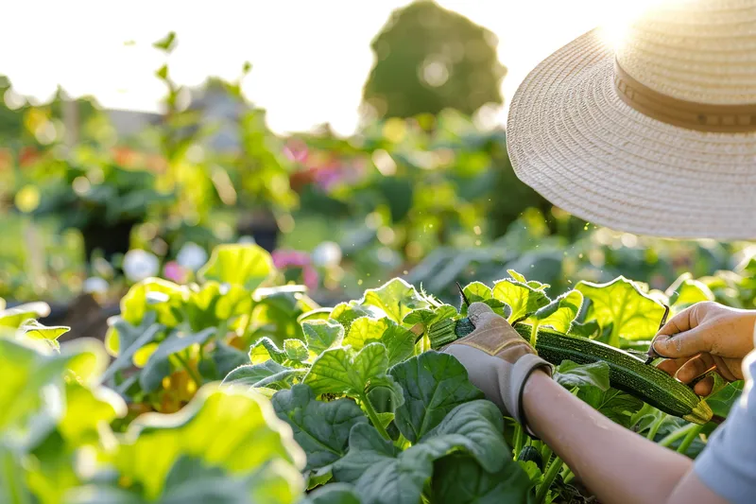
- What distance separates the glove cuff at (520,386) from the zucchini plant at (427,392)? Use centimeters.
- 11 cm
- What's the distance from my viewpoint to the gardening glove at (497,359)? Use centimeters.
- 137 cm
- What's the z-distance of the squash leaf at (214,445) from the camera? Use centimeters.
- 105 cm
